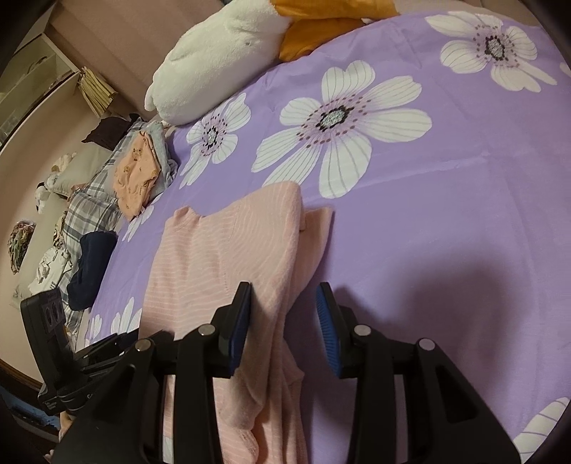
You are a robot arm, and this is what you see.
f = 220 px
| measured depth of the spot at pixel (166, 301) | 18.9 cm |
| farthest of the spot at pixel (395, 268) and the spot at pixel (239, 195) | the spot at pixel (239, 195) |
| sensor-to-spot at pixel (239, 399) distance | 9.8 cm |
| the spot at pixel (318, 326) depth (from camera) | 13.3 cm |
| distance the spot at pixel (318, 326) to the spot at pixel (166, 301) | 15.2 cm |
